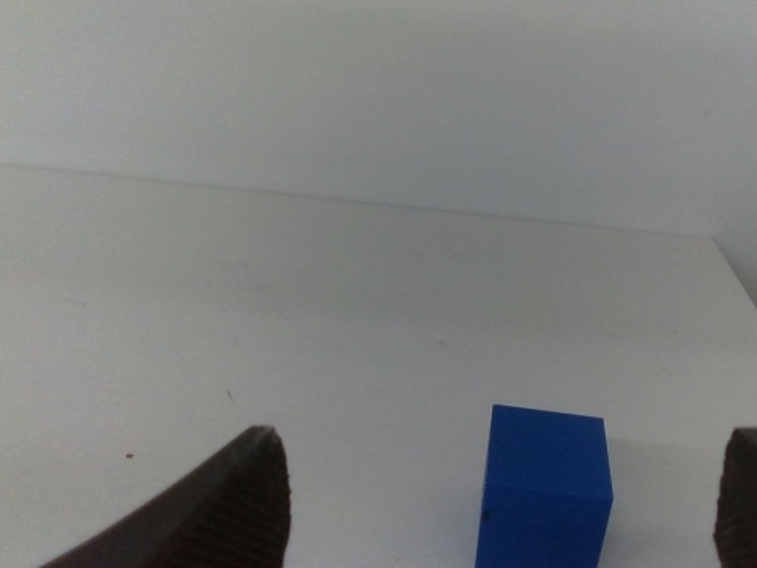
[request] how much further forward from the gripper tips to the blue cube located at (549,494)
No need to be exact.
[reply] approx. 12cm
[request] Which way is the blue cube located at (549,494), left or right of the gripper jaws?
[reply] right
